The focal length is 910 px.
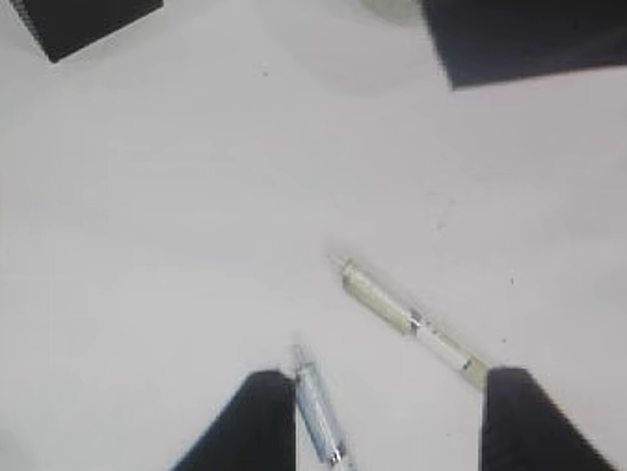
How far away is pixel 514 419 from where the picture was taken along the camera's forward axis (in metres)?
0.10

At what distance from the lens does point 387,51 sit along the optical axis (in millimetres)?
539

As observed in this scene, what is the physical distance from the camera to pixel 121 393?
1.587 feet

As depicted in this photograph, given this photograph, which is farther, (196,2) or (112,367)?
(196,2)

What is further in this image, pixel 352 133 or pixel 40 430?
pixel 352 133

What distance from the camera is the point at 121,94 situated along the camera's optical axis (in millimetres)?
522

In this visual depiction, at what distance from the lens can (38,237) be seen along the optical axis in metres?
0.50

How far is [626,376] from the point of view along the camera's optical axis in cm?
50.3

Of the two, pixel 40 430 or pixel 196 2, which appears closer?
pixel 40 430

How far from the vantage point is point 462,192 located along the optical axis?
0.52 m

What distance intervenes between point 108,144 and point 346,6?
0.16 metres

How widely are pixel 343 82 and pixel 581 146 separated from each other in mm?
147

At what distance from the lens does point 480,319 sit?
19.87 inches

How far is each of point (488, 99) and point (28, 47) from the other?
0.871 feet

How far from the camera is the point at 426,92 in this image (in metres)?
0.54

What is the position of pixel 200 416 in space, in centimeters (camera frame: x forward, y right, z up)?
(48.3, -5.8, -9.3)

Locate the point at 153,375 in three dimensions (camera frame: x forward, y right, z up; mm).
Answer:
(486, -83, -72)

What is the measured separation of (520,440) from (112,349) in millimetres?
413

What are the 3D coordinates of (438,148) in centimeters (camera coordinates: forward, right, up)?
(52.7, 7.3, 5.1)

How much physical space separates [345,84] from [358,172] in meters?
0.05

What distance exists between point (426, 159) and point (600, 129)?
0.11 m
